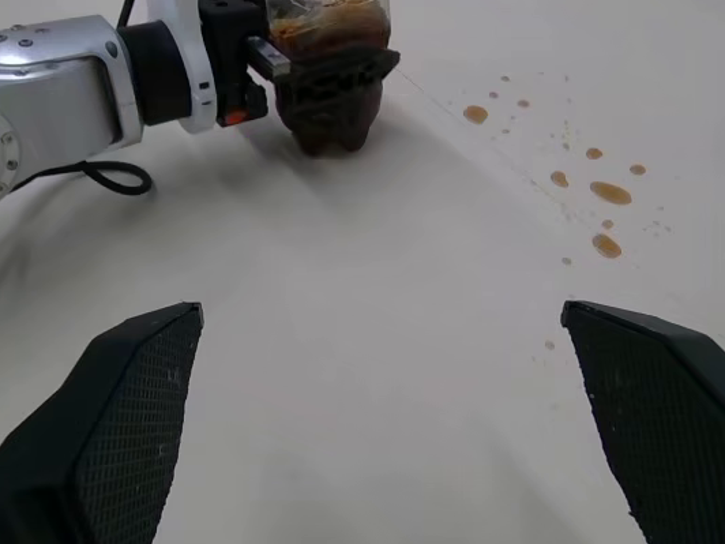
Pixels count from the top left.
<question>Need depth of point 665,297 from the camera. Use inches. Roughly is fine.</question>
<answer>11 in</answer>
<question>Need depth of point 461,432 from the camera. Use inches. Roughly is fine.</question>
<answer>9 in</answer>
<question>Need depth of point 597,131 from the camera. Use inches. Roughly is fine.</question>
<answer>14 in</answer>
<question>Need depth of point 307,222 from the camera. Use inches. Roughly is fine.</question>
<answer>12 in</answer>
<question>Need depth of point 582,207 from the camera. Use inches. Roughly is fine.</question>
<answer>12 in</answer>
